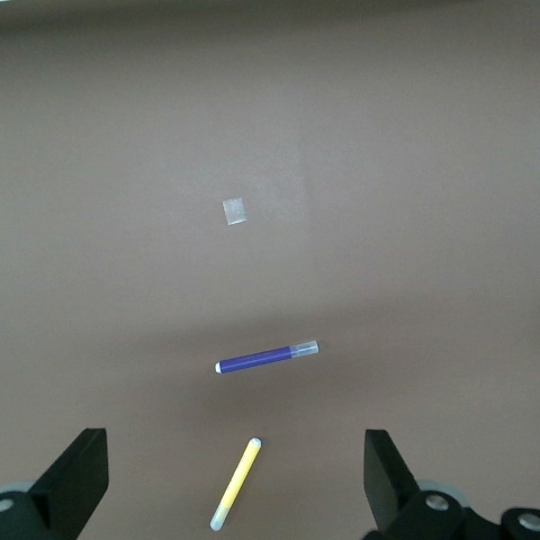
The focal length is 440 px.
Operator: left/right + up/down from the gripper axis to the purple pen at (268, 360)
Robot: Right 1.4 centimeters, down 8.2 centimeters
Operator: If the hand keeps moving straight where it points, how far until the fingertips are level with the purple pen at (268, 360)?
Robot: 38.9 centimeters
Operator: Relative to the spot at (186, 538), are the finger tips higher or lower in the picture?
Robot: Higher
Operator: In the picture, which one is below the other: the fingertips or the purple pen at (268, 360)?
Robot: The fingertips
